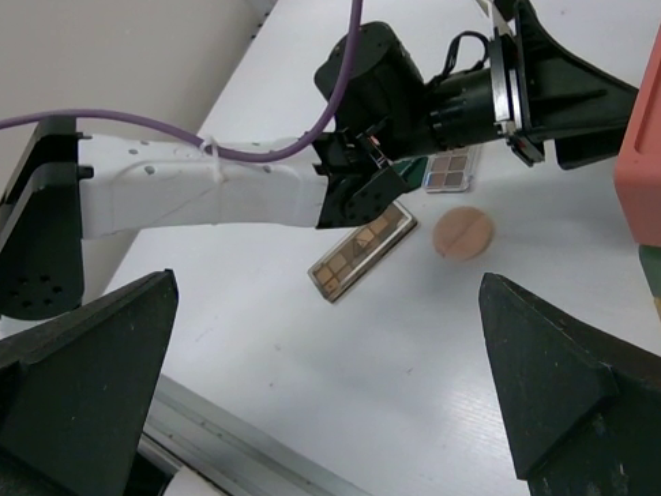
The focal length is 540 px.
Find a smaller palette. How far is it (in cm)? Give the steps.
Position in the image: (447, 173)
Edges: (427, 170), (473, 170)
Span in the image = 473 - 427 = 46 px
Real span: about 5.2 cm
Depth = focal length * real span / span in the image = 540 * 5.2 / 46 = 61.0 cm
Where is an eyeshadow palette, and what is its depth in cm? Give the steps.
Position in the image: (368, 244)
Edges: (319, 288), (405, 210)
Span in the image = sqrt((405 - 319)^2 + (288 - 210)^2) = 116 px
Real span: about 12.7 cm
Depth = focal length * real span / span in the image = 540 * 12.7 / 116 = 59.1 cm
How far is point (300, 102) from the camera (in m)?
0.81
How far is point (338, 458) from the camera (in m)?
0.48
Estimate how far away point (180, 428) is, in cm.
60.9
